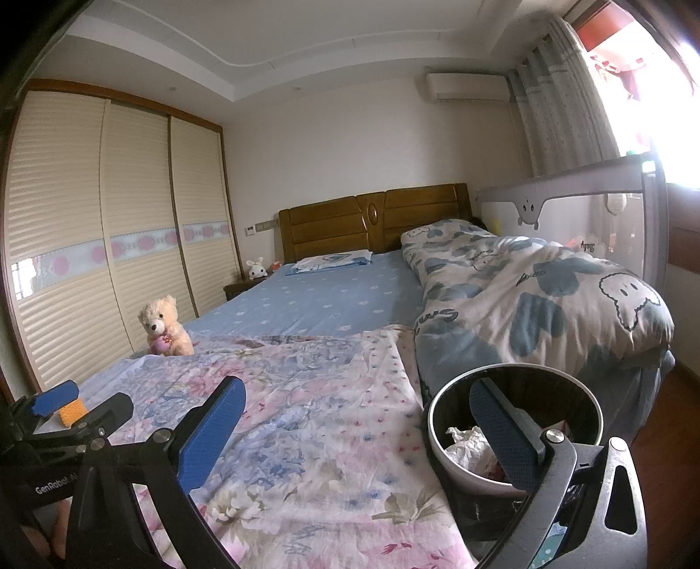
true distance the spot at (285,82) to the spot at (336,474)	2.67 m
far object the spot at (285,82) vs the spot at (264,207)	The spot at (264,207)
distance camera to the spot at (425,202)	2.22 m
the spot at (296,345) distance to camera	0.55 m
